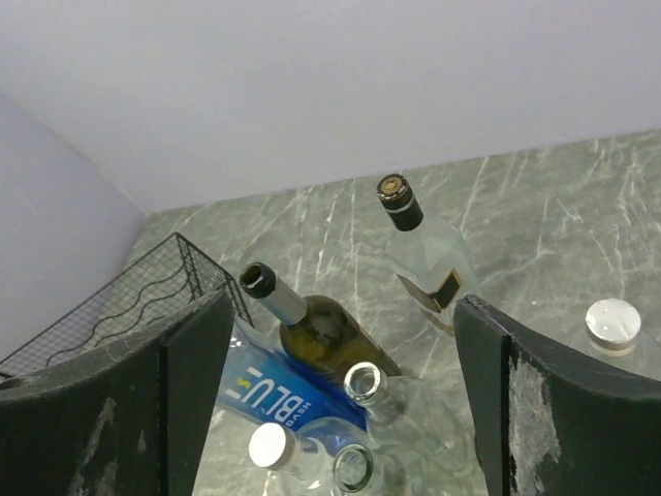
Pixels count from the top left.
The black cap located at (256, 276) and the blue bottle located at (265, 392) differ in distance from the gripper's fingertips, and the farther object is the blue bottle.
Toward the white cap located at (274, 446), the black cap located at (256, 276) must move in the image in this vertical direction: down.
to line up with the gripper, the dark green wine bottle located at (325, 341) should go in the frame to the right.
The answer for where the white cap located at (274, 446) is vertically in the image relative to the dark green wine bottle located at (325, 341) is down.
In image coordinates, the white cap located at (274, 446) lies on the following side of the gripper: left.
